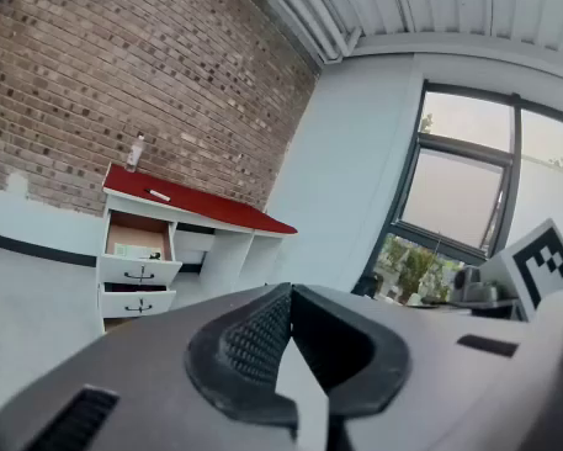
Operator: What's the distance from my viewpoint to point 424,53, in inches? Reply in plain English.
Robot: The distance from the camera to point 424,53 is 40.7 in.
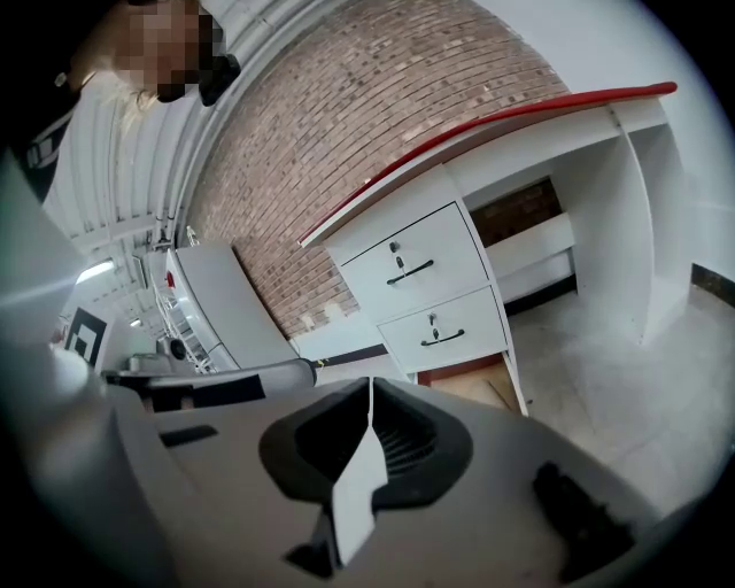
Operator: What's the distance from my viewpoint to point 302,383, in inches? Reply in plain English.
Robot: The distance from the camera to point 302,383 is 4.0 in.
